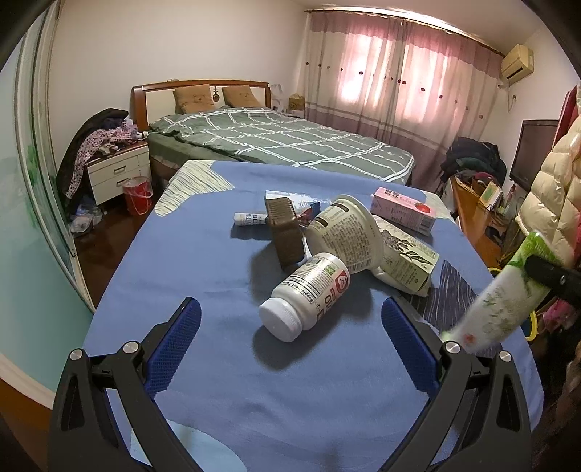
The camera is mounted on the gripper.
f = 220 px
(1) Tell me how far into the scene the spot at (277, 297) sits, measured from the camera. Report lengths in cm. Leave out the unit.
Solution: 17.9
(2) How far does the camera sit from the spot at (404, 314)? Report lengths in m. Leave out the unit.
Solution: 0.090
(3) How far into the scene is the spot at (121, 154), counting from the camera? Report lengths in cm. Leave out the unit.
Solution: 133.0
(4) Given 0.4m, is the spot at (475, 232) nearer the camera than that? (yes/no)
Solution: no
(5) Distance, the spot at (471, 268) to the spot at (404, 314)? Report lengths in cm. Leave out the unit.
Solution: 35.3
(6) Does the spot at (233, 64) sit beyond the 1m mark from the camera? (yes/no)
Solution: yes
